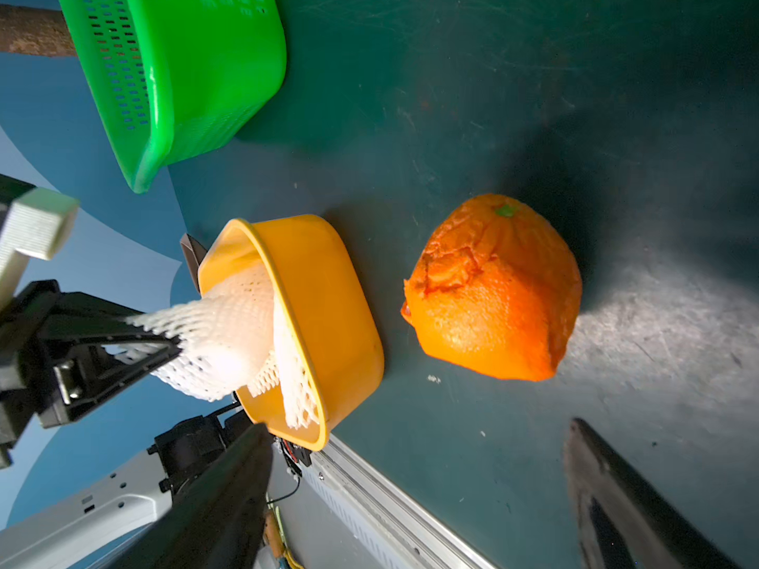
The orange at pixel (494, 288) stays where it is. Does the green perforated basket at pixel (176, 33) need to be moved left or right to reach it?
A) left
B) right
B
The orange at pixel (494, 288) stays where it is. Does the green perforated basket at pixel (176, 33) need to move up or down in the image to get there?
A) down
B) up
A
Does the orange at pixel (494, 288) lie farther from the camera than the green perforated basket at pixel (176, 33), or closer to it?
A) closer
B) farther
A
